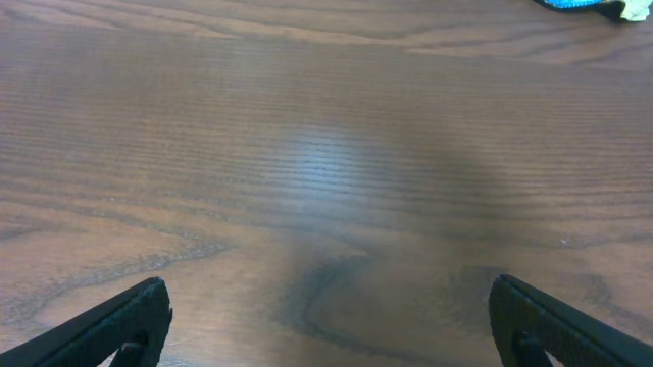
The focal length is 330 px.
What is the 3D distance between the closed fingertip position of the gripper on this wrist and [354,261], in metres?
0.099

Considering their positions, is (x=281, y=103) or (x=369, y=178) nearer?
(x=369, y=178)

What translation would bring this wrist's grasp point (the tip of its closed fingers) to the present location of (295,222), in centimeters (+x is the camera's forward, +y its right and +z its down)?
(10.7, -1.7, -1.0)

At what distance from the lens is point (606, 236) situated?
20.4 centimetres

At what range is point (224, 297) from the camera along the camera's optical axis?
179mm

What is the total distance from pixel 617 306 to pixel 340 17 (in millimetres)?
289

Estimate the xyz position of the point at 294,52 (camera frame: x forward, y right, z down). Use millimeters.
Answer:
(273, -24, -107)

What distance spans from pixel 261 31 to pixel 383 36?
0.347 feet

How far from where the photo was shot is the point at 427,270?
190mm

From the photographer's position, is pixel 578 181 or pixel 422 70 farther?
pixel 422 70

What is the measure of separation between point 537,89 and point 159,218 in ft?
0.969

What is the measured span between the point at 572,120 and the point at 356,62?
172 millimetres

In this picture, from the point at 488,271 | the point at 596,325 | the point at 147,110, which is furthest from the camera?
the point at 147,110

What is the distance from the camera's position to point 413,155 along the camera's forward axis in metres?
0.228

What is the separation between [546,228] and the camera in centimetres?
20.5

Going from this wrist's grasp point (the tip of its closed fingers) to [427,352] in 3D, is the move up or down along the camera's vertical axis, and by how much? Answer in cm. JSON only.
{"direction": "down", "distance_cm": 5.3}

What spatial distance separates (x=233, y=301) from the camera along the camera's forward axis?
17.8cm

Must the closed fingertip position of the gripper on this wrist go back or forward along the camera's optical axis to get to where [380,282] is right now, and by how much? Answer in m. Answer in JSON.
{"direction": "forward", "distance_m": 0.091}

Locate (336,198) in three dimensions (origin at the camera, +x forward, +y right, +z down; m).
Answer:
(0.210, 0.008, 0.010)

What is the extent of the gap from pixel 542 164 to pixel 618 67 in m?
0.141

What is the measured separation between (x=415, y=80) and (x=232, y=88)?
0.144 metres

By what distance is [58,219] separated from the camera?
196mm

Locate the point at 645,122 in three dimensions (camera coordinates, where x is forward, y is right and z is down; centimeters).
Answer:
(25.1, 24.6, -4.5)

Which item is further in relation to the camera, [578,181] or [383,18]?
[383,18]

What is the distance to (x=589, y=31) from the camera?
0.303 m

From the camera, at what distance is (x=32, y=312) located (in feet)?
0.562

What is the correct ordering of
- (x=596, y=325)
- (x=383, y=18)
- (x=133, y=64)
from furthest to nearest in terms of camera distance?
(x=383, y=18) → (x=133, y=64) → (x=596, y=325)
